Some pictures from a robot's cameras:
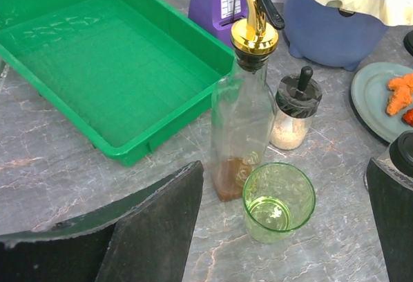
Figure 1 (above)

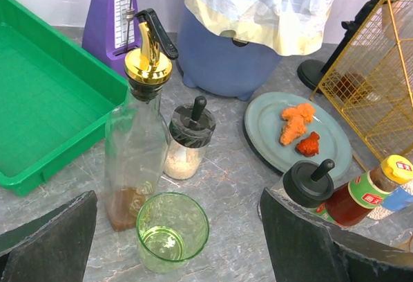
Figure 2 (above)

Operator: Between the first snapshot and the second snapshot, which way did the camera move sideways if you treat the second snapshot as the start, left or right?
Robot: Left.
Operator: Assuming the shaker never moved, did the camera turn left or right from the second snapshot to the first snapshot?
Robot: Left.
